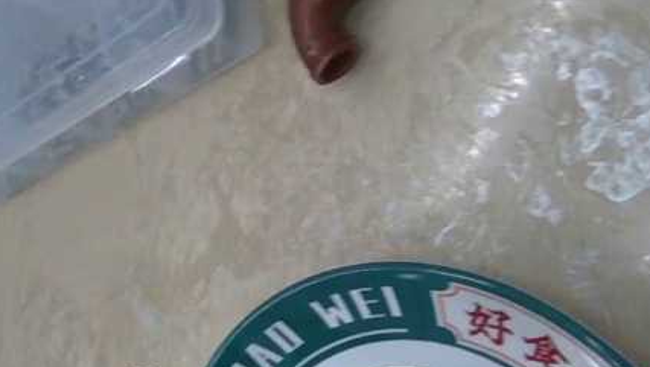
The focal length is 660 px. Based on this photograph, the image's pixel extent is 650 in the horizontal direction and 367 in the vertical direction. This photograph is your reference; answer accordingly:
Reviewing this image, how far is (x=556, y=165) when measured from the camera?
0.201 m

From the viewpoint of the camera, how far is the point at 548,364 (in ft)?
0.604

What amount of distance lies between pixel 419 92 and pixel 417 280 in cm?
6.8

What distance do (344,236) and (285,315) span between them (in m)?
0.036

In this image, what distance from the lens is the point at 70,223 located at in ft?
1.078

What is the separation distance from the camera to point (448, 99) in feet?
0.731

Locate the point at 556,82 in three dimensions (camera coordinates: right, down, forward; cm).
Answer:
(7.2, -3.1, 20.3)

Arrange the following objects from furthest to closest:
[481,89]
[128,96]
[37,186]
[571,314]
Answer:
[37,186] > [128,96] > [481,89] > [571,314]

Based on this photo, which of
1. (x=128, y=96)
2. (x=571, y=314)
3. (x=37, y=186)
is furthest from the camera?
(x=37, y=186)

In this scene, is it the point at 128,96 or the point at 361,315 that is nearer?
the point at 361,315

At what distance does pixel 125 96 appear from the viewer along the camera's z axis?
283 mm

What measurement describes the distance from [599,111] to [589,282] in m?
0.051

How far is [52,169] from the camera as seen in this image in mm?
335

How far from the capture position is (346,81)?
24.6cm

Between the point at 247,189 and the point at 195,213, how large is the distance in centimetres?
3.0

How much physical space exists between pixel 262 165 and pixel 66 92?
0.088 m

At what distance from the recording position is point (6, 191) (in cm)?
35.0

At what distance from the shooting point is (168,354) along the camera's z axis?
287 millimetres

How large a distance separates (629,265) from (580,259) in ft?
0.046

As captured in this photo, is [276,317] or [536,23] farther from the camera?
[276,317]

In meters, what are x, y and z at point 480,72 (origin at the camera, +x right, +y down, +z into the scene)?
(0.051, -0.036, 0.217)

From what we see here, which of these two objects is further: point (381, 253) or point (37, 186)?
point (37, 186)

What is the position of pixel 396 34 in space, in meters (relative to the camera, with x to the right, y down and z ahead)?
(0.026, -0.052, 0.236)
